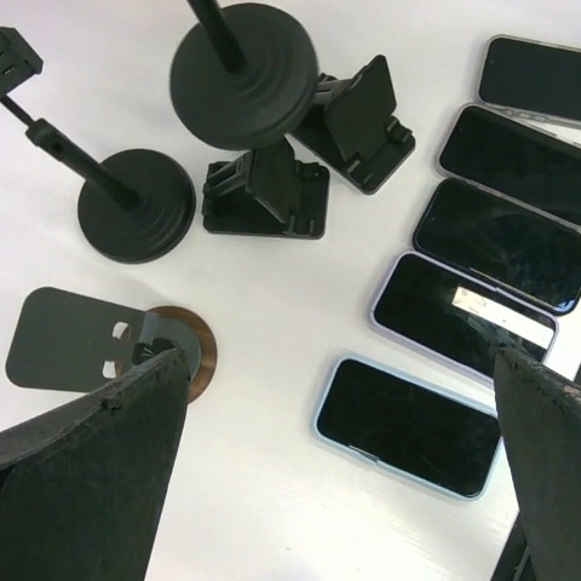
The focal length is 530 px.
Prompt: Advance the TCP 23 cm along its approach direction: would it remain short of the dark phone seen at column 432, row 436? Return a boolean.
Response: false

Prompt: Looking down the gripper's axis, how far ahead of the tips is the black phone stand seen at column 354, row 133? Give it in cm.
Response: 29.7 cm

Prompt: Estimate the left/right move needed to align the gripper with the black phone stand seen at column 354, row 133. Give it in cm.
Response: 1.1 cm to the right

